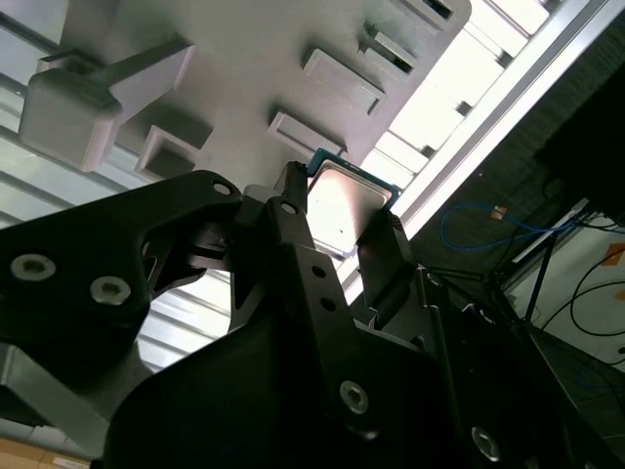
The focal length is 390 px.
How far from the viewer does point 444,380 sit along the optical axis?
7.8cm

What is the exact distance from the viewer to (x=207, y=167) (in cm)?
29.8

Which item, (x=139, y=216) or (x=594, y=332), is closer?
(x=139, y=216)

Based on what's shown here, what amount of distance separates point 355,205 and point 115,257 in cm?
10.0

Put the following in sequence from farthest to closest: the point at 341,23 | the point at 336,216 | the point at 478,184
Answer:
the point at 478,184 > the point at 341,23 > the point at 336,216

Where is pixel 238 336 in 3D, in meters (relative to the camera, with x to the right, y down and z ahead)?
(-0.014, 0.020, 0.074)

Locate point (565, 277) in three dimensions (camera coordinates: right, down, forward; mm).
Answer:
(836, 150, 1258)

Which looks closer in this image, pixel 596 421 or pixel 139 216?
pixel 139 216

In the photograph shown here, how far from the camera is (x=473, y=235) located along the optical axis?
1.356 m

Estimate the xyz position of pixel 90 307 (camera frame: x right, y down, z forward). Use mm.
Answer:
(-36, 12, 62)

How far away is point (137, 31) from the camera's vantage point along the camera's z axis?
0.247 m

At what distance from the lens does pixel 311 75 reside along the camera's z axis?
254mm

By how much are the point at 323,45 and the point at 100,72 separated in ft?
0.478

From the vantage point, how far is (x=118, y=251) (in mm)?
74

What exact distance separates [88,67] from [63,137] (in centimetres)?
13.9

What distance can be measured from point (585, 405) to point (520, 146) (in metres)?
1.383

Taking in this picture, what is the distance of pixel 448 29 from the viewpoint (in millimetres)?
227

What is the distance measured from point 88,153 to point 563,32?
0.965ft

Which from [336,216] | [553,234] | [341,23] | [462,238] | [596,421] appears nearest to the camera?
[336,216]

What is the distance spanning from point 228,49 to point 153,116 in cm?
7.4

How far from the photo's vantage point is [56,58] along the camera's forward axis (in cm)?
23.1

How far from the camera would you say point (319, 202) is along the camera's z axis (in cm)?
15.1

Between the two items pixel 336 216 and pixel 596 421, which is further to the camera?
pixel 596 421
